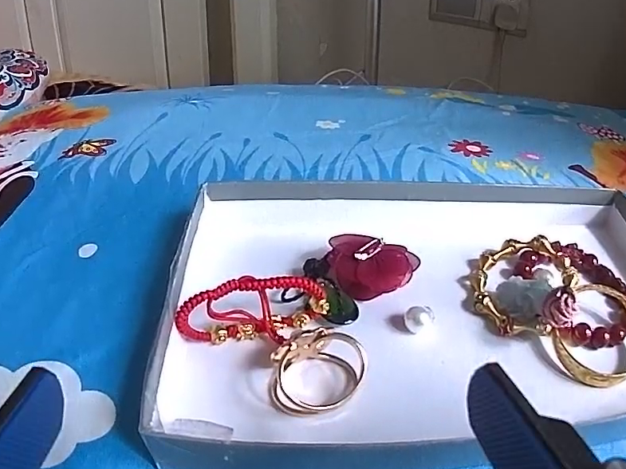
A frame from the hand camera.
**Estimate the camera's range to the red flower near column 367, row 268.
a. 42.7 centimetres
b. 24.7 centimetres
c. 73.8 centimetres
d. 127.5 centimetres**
b.

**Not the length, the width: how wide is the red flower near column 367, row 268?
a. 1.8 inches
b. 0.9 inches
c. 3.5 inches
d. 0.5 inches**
a.

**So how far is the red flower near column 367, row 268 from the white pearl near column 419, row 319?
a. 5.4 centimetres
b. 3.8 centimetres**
b.

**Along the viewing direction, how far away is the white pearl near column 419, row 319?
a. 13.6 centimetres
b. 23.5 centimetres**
b.

